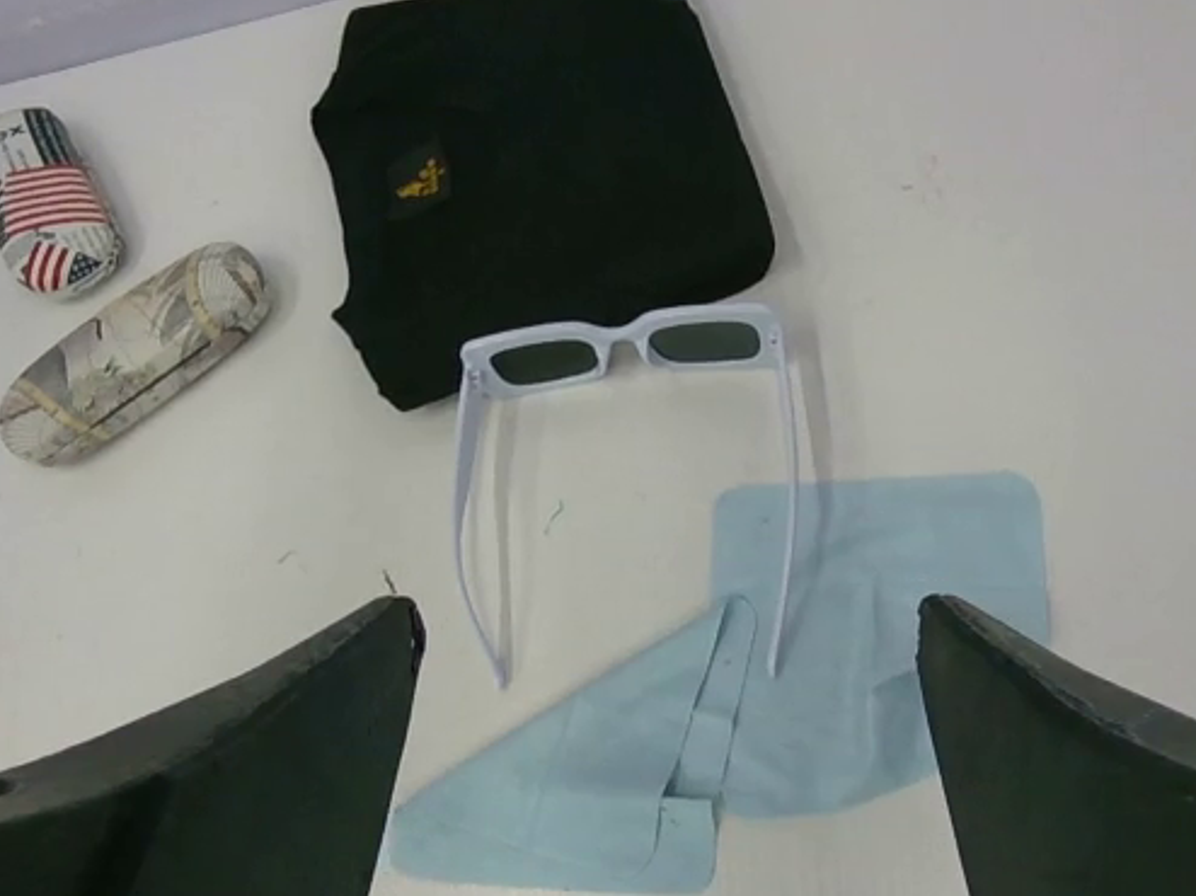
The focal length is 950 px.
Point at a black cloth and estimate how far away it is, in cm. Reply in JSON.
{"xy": [529, 139], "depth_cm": 49.4}
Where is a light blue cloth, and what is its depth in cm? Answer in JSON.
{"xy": [599, 795], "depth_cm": 37.8}
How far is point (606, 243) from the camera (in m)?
0.456
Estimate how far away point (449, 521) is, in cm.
44.1
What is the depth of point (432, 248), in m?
0.484
